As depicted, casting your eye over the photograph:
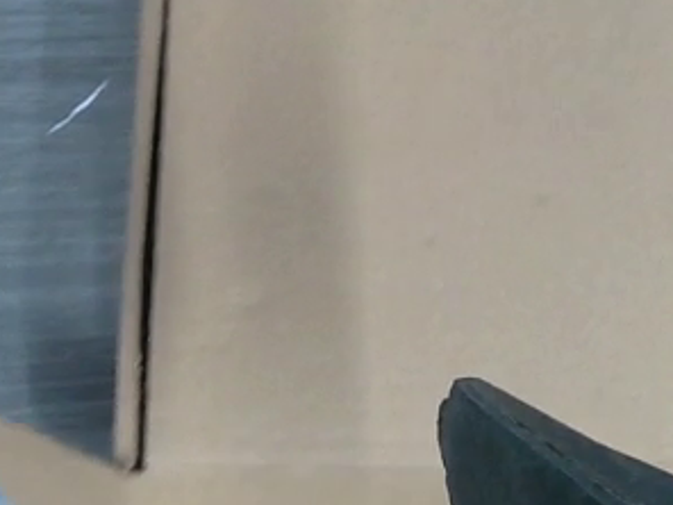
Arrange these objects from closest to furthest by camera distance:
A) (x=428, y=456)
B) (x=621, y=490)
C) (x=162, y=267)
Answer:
1. (x=621, y=490)
2. (x=162, y=267)
3. (x=428, y=456)

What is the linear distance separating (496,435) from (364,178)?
12.1 cm

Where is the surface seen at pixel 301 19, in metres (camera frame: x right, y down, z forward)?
(-0.010, -0.060, 0.232)

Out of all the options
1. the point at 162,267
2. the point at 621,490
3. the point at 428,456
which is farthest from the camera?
the point at 428,456

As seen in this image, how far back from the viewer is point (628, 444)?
0.262 metres

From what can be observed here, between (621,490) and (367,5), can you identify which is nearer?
(621,490)

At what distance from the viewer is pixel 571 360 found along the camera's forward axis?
25.7cm

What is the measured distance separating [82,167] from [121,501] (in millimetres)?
111

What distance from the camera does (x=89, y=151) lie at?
0.281 meters

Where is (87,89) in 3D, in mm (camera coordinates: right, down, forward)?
(-80, -52, 279)

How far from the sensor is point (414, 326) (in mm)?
244

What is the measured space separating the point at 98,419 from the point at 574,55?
18.1cm

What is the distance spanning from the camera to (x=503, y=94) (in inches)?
9.76

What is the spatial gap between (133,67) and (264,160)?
78mm

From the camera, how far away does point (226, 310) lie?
0.230 meters

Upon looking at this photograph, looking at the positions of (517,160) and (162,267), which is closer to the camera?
(162,267)

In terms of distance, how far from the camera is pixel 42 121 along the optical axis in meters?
0.276

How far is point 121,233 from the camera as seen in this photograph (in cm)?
28.5

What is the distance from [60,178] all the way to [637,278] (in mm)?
174

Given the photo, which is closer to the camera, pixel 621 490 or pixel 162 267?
pixel 621 490

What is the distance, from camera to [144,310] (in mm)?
222

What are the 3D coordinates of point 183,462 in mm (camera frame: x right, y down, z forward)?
(-40, 55, 229)

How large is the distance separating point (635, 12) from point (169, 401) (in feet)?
0.534
